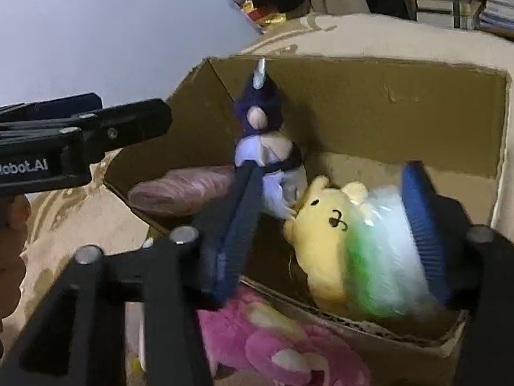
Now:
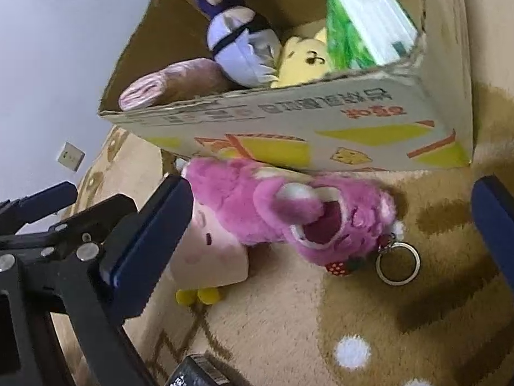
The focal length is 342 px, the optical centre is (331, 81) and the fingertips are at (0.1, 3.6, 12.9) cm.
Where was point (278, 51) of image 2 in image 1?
[303, 191]
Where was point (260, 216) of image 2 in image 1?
[247, 359]
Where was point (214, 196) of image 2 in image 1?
[207, 327]
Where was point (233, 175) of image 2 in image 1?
[231, 313]
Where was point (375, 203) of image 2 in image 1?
[355, 375]
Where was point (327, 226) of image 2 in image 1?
out of view
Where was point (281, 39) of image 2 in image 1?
[309, 174]
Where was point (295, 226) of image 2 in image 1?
[279, 381]
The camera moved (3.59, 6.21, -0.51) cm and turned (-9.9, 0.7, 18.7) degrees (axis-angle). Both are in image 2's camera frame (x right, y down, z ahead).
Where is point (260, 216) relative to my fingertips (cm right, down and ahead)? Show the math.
In image 1: (247, 359)
Lens distortion: too large to triangulate
Depth by eye ≈ 16.6 cm
Right of the camera ≈ -3.7 cm
Down from the camera ≈ 7.0 cm
Offset = (right, down, depth) − fingertips = (-3.7, 7.0, 16.6) − (0.1, 3.6, 12.9) = (-3.8, 3.4, 3.7) cm
Between the fingers? no
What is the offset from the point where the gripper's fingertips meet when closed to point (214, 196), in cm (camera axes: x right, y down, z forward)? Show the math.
In image 1: (207, 327)
Lens distortion: too large to triangulate
Depth by eye ≈ 17.6 cm
Right of the camera ≈ -6.6 cm
Down from the camera ≈ 6.5 cm
Offset = (right, down, depth) − fingertips = (-6.6, 6.5, 17.6) − (0.1, 3.6, 12.9) = (-6.7, 2.9, 4.7) cm
Between the fingers? no
